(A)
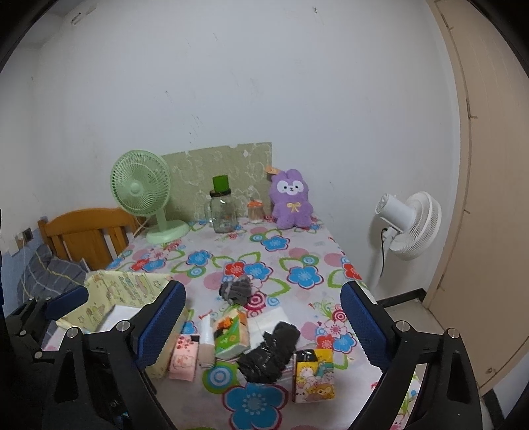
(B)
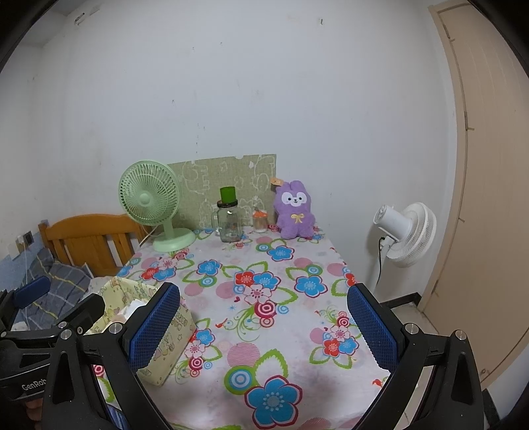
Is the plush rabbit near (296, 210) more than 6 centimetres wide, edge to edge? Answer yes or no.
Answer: yes
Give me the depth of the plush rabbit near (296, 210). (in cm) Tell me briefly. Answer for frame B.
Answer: Somewhere near 70.8 centimetres.
